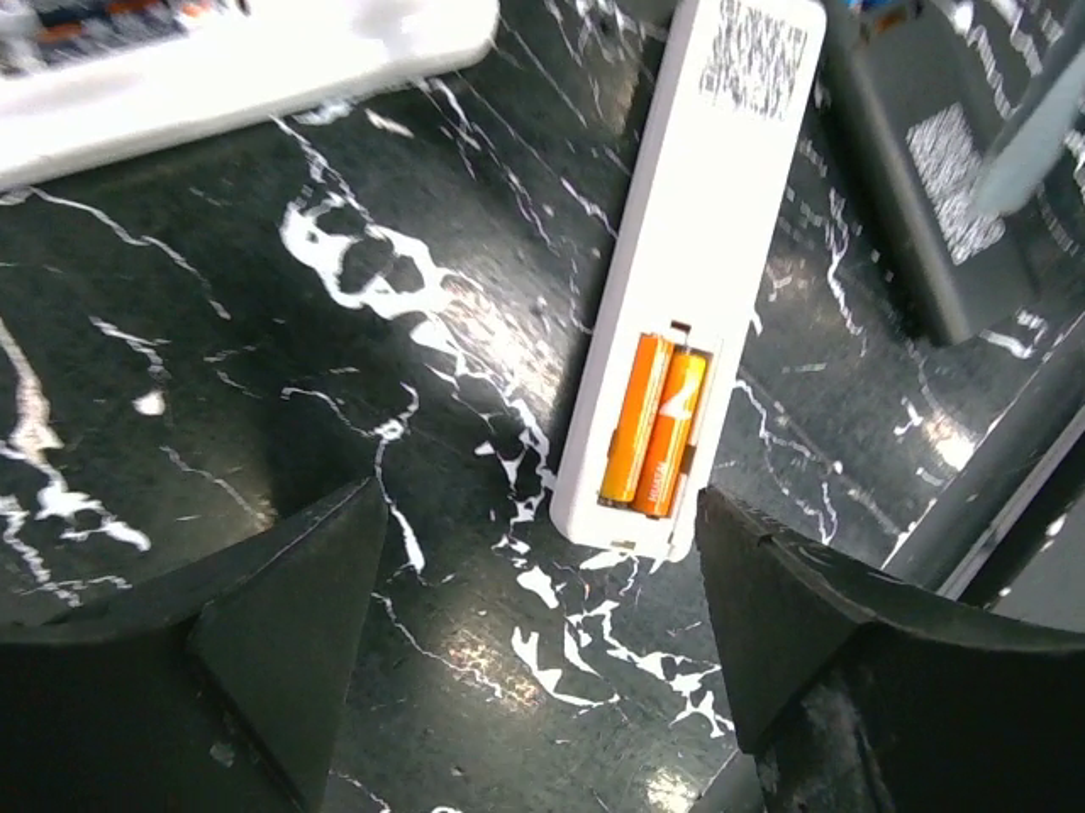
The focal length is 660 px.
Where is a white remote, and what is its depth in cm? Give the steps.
Pixel: (740, 60)
Opposite edges: (616, 251), (756, 287)
Size in pixels = sqrt((756 - 616)**2 + (287 - 251)**2) = 145 px
True size ~ 3.8 cm
Depth = focal length * true size / size in pixels = 660 * 3.8 / 145 = 17.3 cm
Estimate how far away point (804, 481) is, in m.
0.204
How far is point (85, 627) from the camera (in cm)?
6.4
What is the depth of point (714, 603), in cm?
13.3
